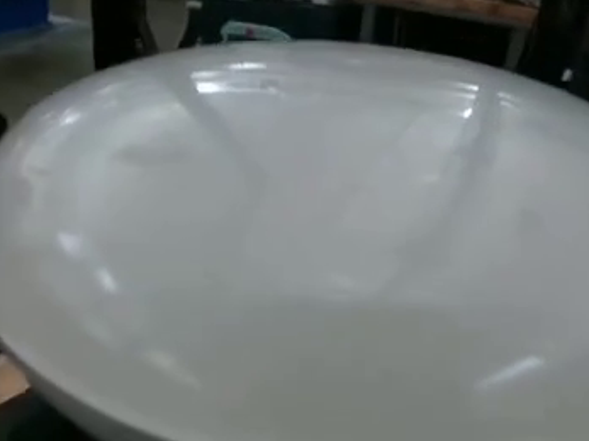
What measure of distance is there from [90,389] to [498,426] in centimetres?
4.3

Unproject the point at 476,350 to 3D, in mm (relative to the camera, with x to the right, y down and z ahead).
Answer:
(20, 14, 61)

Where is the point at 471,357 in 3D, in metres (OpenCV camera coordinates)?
(0.019, 0.015, 0.060)

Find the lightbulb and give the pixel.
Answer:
[355, 272]

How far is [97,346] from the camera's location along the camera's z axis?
60 millimetres

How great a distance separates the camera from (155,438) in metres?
0.054

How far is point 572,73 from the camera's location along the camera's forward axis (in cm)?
25.7

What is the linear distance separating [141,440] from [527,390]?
41mm

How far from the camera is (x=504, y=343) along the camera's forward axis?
0.062 m

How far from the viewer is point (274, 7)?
2280 mm

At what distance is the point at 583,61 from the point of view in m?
0.252

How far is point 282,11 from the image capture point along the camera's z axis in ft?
7.465

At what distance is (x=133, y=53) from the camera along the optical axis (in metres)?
0.509
